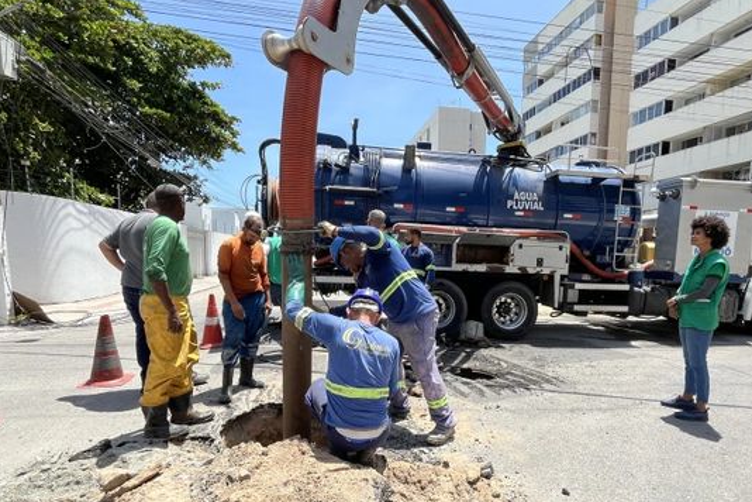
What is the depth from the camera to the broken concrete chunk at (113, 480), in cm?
266.2
